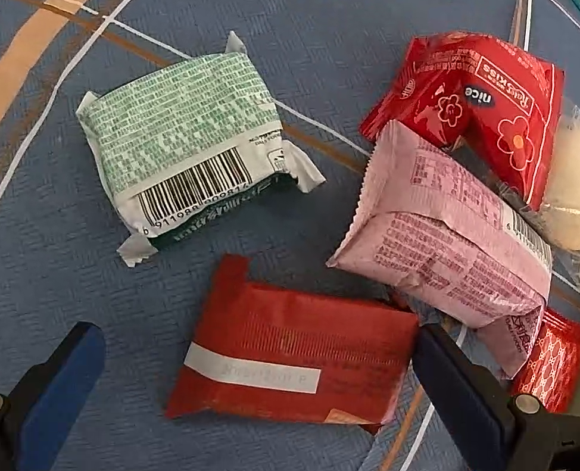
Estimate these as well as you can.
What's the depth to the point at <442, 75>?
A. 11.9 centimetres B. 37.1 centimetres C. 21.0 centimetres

A

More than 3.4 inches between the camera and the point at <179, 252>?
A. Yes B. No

A

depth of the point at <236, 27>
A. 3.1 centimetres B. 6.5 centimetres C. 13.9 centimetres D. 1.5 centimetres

C

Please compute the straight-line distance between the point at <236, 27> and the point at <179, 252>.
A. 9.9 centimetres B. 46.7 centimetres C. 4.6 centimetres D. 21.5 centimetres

A

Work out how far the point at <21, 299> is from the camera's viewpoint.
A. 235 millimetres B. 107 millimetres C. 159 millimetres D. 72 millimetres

B

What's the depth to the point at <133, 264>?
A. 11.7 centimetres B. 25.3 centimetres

A

